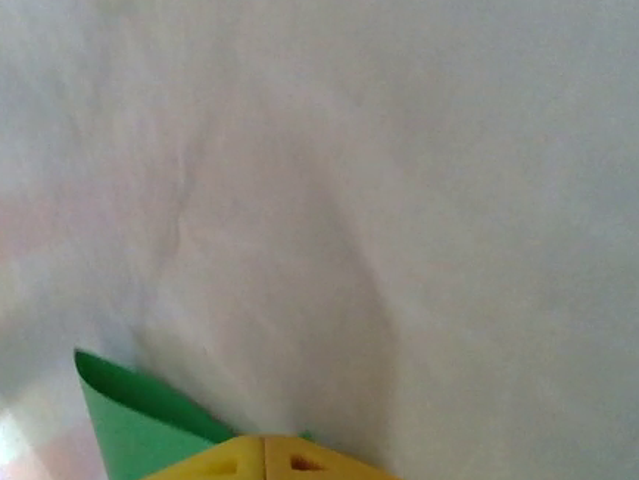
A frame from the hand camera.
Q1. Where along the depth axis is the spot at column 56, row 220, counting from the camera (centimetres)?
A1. About 14.3 cm from the camera.

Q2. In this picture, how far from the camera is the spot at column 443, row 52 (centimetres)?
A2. It's about 5.9 cm away.

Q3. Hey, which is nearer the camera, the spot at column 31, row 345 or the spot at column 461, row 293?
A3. The spot at column 461, row 293.

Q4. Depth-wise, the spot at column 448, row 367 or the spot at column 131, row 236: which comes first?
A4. The spot at column 448, row 367, I think.

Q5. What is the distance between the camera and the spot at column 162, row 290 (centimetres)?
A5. About 11.4 cm from the camera.

